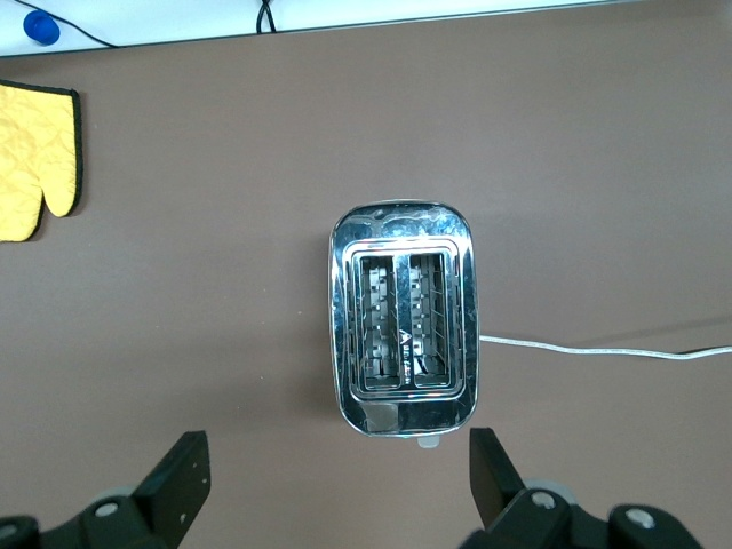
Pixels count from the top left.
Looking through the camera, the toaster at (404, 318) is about 0.459 m away.
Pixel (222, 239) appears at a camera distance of 0.636 m.
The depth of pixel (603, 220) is 0.631 m.
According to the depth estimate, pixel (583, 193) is 0.631 m from the camera.
